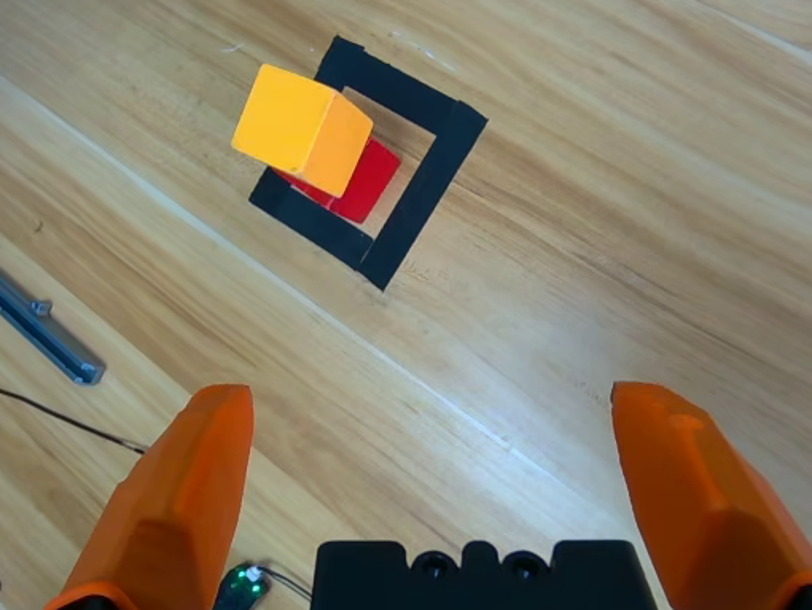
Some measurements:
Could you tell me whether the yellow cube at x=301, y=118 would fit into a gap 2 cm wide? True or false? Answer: false
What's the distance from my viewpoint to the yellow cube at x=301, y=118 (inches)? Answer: Close to 10.2 in.
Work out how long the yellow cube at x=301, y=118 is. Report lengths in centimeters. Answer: Approximately 5.5 cm.
